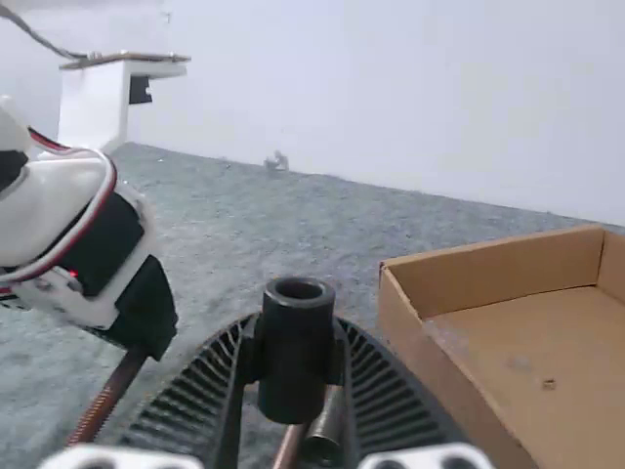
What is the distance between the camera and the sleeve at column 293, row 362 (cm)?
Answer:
10.8 cm
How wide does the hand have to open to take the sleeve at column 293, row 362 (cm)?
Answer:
1.9 cm
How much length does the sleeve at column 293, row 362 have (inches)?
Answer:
1.5 in
